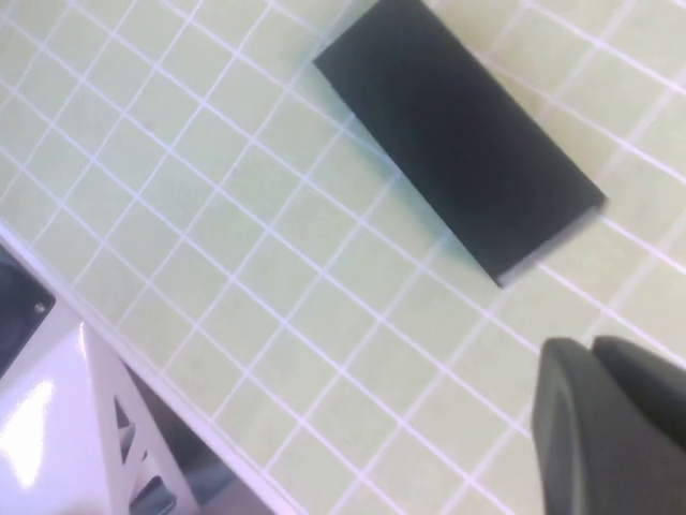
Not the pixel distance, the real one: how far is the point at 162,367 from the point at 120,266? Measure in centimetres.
Between the point at 162,367 and the point at 120,266, the distance is 7.5 centimetres.
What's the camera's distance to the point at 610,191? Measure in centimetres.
In camera coordinates, the point at 610,191 has a depth of 35.7 centimetres.
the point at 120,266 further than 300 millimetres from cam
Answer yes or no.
Yes
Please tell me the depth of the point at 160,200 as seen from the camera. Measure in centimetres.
The z-distance from the camera to the point at 160,200 is 43.9 centimetres.
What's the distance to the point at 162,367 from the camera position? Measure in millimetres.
The point at 162,367 has a depth from the camera of 425 millimetres.
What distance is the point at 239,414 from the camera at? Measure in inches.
From the lens, the point at 239,414 is about 15.9 inches away.
